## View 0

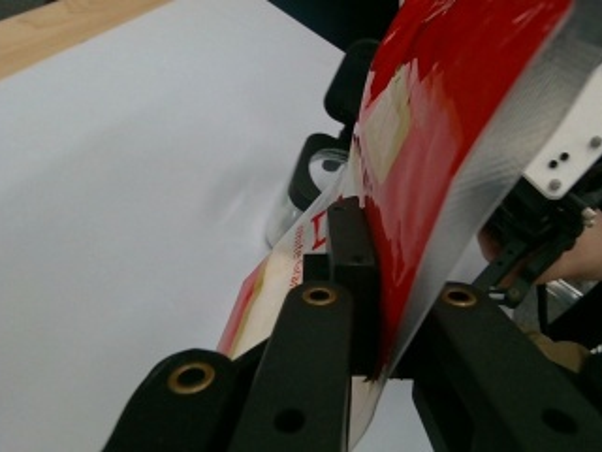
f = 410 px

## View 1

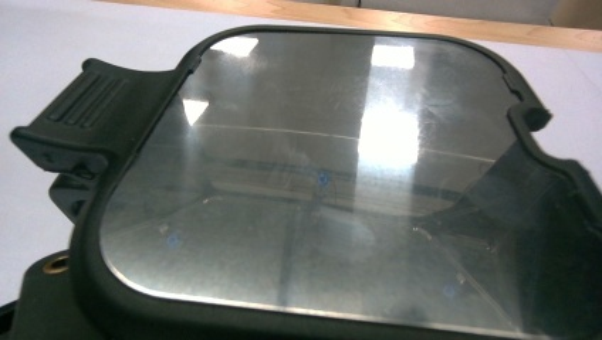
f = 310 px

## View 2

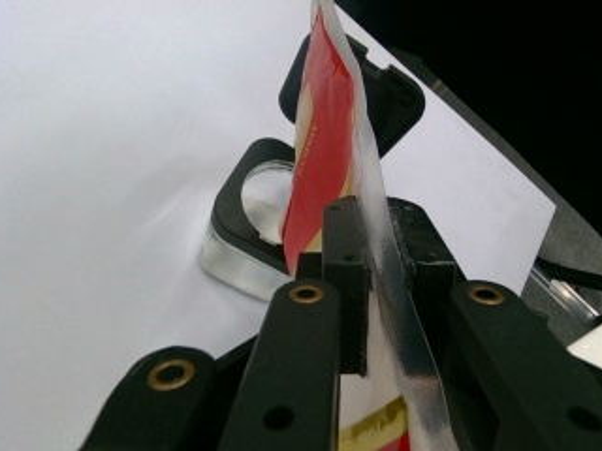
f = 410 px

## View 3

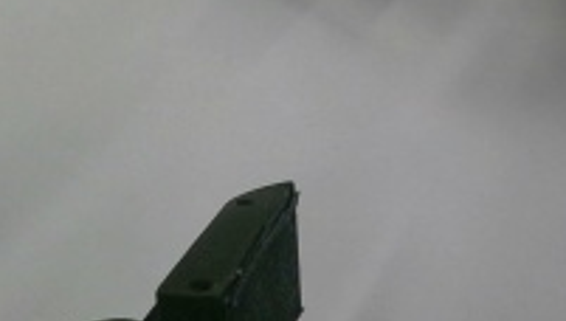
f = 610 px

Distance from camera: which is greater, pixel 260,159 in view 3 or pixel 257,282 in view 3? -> Pixel 260,159 in view 3.
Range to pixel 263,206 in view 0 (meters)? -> 0.371 m.
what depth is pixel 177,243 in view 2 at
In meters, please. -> 0.294 m.
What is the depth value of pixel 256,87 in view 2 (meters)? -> 0.376 m.
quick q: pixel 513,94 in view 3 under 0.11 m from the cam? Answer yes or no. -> No.
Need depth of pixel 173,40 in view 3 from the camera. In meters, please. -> 0.220 m.
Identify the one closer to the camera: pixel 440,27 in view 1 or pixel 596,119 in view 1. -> Pixel 596,119 in view 1.
